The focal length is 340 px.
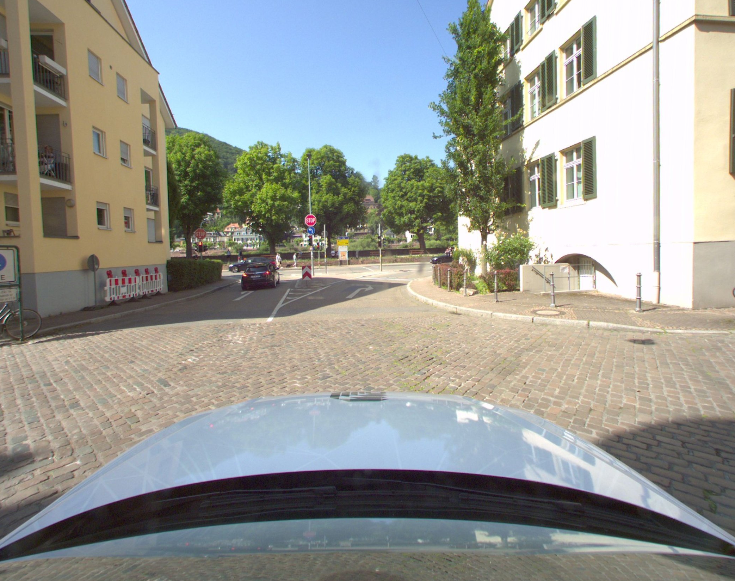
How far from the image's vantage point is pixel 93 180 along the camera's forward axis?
1188 cm

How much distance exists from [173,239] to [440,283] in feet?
73.9

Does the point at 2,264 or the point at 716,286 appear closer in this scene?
the point at 2,264

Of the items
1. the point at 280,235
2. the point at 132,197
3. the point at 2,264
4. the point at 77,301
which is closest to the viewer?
the point at 2,264

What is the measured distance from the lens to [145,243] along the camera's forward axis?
50.3 ft

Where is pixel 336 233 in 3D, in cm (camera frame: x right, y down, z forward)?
(-481, -850, 5055)

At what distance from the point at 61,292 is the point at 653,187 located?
56.7 ft

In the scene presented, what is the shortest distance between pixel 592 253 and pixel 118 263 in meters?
17.3

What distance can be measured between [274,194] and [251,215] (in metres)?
4.26

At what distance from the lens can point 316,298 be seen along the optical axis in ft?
45.6

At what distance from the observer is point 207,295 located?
16998 millimetres

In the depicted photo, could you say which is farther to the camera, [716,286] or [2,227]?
[2,227]

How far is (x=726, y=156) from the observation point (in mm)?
7894

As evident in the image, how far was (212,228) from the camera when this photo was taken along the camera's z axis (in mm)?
27657

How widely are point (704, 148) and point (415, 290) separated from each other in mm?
9303

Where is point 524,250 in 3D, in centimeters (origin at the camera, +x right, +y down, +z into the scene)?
(565, -144, 1253)

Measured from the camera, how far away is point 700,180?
7895 millimetres

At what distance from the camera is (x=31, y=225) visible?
31.0 ft

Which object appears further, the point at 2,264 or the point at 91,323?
the point at 91,323

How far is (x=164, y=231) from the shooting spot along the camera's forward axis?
1710cm

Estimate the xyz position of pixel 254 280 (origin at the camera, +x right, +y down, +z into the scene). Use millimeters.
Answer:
(-6181, -561, 18297)

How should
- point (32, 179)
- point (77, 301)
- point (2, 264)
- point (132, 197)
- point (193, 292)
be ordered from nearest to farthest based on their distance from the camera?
point (2, 264), point (32, 179), point (77, 301), point (132, 197), point (193, 292)

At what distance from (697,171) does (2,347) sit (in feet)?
51.1
